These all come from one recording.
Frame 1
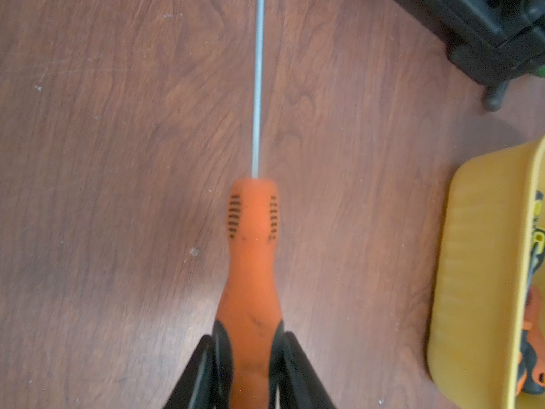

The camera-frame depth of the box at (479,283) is 20.1 cm.
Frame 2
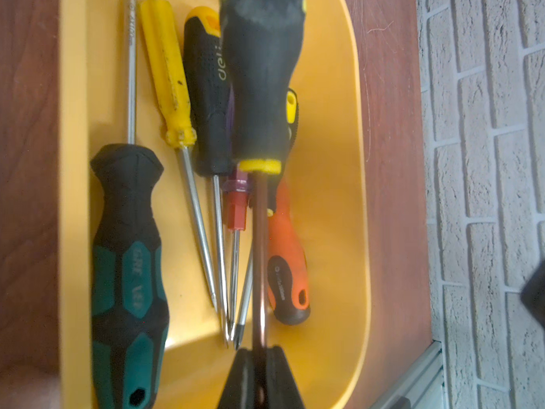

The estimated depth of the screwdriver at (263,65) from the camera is 7.1 cm.
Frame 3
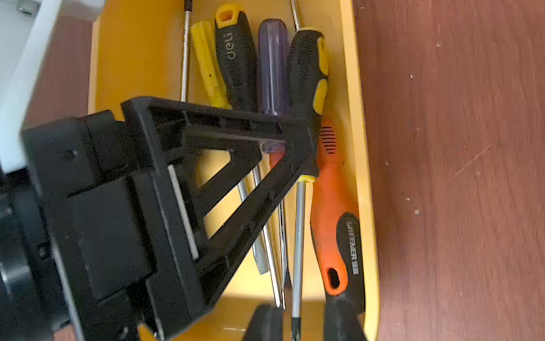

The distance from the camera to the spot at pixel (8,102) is 13.8 cm.
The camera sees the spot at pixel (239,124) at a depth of 19.0 cm.
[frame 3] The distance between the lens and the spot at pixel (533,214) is 22.4 cm.
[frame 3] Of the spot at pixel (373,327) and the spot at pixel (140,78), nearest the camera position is the spot at pixel (373,327).
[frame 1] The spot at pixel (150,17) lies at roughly 14.5 cm from the camera.
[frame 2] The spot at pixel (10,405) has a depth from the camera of 9.7 cm.
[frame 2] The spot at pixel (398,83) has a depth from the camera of 44.1 cm.
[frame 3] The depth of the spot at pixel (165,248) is 14.8 cm.
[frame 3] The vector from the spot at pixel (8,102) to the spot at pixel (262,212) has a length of 10.1 cm.
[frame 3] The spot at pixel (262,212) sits 18.9 cm from the camera.
